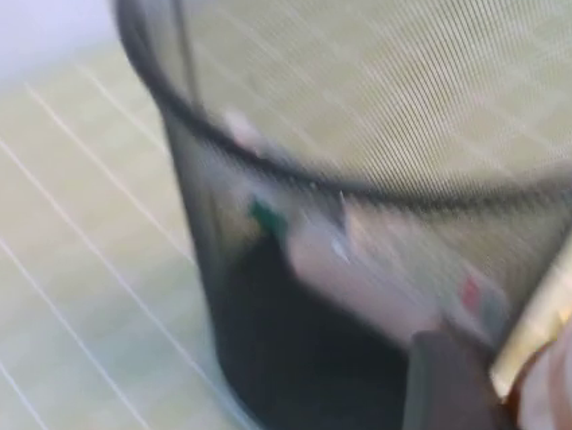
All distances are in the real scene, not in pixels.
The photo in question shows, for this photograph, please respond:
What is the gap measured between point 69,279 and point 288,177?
33.4 cm

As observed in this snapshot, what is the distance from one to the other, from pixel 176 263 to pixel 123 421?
12.1 cm

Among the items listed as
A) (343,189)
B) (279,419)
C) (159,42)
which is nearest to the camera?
(343,189)

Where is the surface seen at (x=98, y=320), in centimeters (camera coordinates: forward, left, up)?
(54.4, 12.6, -7.1)

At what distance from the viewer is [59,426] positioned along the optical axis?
1.629 feet

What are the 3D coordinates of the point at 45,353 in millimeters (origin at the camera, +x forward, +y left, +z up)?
(528, 157, -90)

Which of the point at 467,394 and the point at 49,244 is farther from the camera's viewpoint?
the point at 49,244

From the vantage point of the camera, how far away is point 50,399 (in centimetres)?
50.8

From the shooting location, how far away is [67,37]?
2.294 ft

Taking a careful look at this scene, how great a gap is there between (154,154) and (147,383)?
0.20 m

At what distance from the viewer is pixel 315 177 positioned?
10.79 inches

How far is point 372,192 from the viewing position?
0.27 m

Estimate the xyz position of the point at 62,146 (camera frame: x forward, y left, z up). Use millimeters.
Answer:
(646, 178, 55)

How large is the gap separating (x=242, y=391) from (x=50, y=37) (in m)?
0.36

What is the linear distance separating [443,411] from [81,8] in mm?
664

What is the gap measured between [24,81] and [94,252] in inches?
7.89

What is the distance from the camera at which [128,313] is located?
0.55 metres

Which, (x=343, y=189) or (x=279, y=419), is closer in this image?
(x=343, y=189)

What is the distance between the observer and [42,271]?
56.9cm

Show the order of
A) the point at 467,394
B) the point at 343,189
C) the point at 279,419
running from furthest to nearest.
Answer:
the point at 279,419 > the point at 343,189 > the point at 467,394

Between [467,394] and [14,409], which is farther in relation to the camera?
[14,409]

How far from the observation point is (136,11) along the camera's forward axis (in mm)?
322

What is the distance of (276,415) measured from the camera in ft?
1.60
